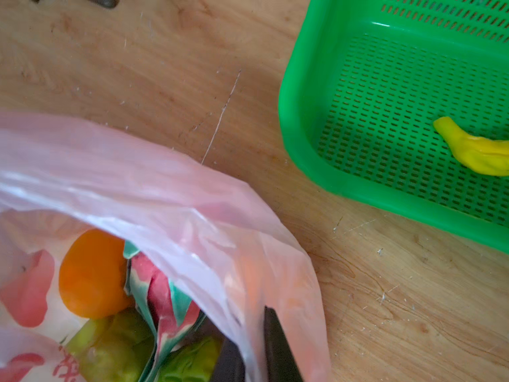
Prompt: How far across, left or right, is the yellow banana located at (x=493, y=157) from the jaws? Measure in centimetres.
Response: right by 23.4

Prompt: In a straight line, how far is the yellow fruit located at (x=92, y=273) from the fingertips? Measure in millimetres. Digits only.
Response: 158

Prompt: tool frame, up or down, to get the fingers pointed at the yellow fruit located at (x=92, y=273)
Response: down

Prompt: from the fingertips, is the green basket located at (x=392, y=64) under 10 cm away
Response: no

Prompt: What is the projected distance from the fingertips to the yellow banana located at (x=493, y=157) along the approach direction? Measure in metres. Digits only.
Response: 0.143

